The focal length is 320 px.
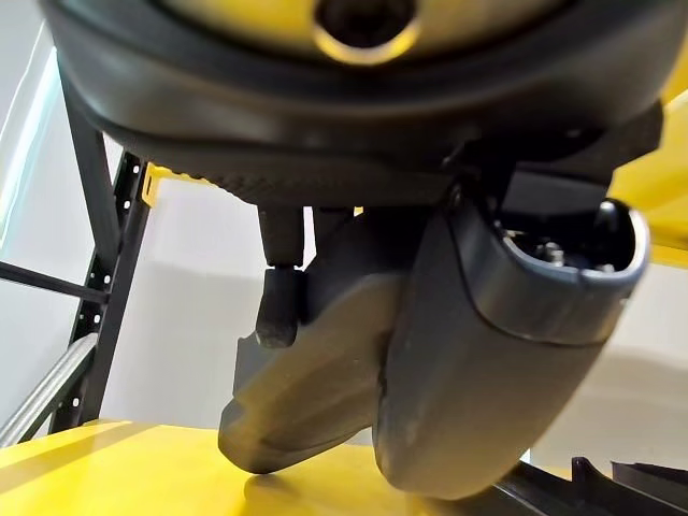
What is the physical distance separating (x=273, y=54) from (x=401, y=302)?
62mm

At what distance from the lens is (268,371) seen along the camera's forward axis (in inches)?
4.99

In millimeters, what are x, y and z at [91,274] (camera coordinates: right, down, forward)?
(-405, 5, 495)

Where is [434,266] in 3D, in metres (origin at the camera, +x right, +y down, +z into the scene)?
(0.016, -0.001, 0.070)

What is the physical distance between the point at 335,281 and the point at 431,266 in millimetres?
37

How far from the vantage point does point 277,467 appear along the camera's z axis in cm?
19.3

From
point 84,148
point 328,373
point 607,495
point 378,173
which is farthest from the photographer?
point 84,148

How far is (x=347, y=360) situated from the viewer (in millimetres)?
114

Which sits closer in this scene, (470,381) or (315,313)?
(470,381)

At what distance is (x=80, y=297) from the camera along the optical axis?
0.448 metres

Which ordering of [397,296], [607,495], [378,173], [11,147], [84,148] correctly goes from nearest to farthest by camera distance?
[378,173] → [397,296] → [607,495] → [84,148] → [11,147]

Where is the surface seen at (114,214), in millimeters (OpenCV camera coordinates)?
(-352, -81, 471)

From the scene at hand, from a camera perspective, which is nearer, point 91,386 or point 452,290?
point 452,290

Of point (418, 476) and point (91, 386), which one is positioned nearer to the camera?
point (418, 476)

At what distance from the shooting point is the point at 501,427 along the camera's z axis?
77mm

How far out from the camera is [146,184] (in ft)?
1.675

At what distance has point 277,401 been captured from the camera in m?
0.139

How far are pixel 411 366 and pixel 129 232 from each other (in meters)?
0.570

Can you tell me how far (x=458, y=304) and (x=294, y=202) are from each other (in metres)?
0.044

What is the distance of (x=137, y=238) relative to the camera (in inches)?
20.46

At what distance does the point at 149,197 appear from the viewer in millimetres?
522

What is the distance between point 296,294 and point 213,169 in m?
0.059
